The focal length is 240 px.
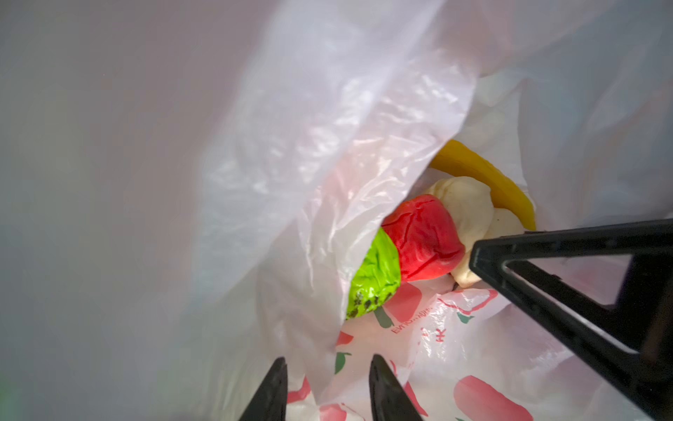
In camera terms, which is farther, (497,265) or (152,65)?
(152,65)

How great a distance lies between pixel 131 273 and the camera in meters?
0.131

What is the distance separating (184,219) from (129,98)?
0.079 m

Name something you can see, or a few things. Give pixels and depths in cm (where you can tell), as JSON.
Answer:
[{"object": "red fruit", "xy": [423, 241], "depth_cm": 17.2}, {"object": "cream fruit", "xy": [467, 207]}, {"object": "thin pink bag", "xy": [363, 109]}, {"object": "banana", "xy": [488, 178]}]

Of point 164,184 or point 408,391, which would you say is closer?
point 164,184

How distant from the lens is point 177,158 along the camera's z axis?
0.154 m

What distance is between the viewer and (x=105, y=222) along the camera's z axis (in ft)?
0.427

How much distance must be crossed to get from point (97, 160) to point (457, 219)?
25.2cm

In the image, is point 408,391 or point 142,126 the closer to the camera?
point 142,126

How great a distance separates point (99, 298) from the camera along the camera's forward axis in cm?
12.3

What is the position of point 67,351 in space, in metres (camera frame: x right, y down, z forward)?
(-0.125, 0.054, 0.113)

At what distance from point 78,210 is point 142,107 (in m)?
0.070

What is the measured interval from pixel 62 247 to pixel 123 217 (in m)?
0.028

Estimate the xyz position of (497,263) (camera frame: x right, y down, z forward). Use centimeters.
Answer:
(9.4, 1.7, 13.0)

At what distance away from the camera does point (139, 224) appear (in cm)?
13.7

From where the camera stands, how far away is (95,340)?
0.390ft

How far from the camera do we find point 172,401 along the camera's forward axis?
0.129 m

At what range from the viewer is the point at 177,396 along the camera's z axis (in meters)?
0.131
